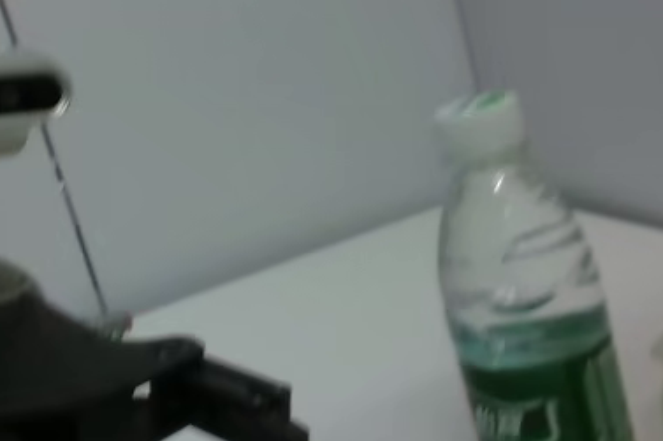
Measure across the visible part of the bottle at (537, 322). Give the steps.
Actual size ≈ 5.6 cm
Endpoints: (454, 342), (605, 306)
Size in pixels = √((605 − 454)² + (342 − 306)²) = 155 px
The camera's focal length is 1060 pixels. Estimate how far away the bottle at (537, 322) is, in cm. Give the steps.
Distance from the camera = focal length × actual size / size in pixels = 1060 × 5.6 / 155 = 38.3 cm
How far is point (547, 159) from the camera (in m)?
0.846
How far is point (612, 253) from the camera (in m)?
0.697
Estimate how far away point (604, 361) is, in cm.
39.0
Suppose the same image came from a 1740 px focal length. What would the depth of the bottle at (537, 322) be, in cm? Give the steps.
Distance from the camera = focal length × actual size / size in pixels = 1740 × 5.6 / 155 = 62.9 cm
